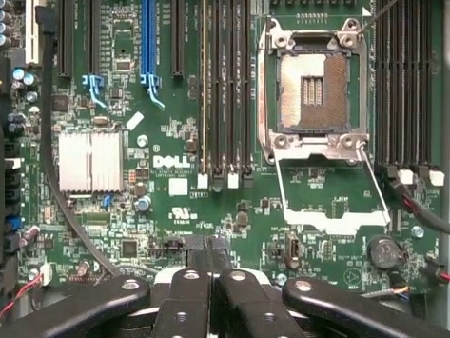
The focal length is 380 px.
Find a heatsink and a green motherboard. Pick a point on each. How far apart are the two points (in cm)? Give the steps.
Heatsink: at (89, 155), depth ≈ 26.9 cm
Green motherboard: at (200, 101), depth ≈ 27.0 cm
Offset across the image ≈ 8.8 cm
Depth offset = 27.0 − 26.9 = 0.1 cm
Total distance = √(offset across the image² + depth offset²) = √(8.8² + 0.1²) = 8.8 cm
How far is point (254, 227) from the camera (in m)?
0.271
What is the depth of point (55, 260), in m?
0.279
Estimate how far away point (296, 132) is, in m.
0.265
